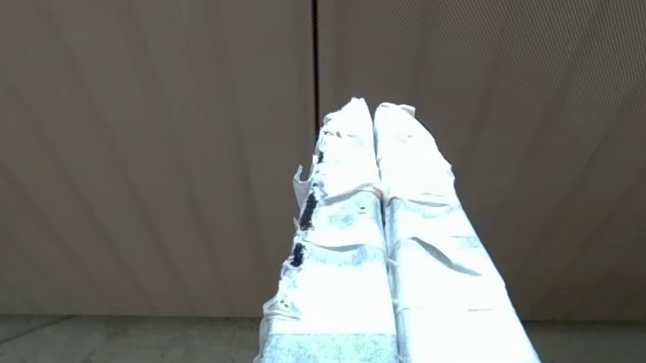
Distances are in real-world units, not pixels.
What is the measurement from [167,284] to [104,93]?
1.012ft

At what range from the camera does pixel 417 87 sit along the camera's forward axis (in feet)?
1.167

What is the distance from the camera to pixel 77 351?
0.747 meters

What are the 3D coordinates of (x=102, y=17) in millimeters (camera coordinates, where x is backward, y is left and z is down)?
(-313, 116, -86)

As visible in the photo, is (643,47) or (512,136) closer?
(643,47)

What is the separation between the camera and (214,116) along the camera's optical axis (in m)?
0.383

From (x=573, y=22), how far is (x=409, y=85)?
0.311 feet

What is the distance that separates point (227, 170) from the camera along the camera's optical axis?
1.429 ft

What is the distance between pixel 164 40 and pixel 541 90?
220 millimetres

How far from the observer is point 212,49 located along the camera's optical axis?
33.1 cm

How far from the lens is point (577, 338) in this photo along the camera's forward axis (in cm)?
75.4

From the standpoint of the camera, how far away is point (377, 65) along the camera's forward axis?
340 mm

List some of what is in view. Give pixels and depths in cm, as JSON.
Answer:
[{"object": "closed ribbed doors", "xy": [560, 53], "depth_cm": 33.1}]

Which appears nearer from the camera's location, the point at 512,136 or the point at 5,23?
the point at 5,23

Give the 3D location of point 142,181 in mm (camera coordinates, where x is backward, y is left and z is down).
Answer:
(-453, 136, 0)

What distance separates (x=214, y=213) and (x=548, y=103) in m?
0.269

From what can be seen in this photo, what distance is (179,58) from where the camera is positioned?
13.26 inches

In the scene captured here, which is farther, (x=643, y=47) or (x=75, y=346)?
(x=75, y=346)
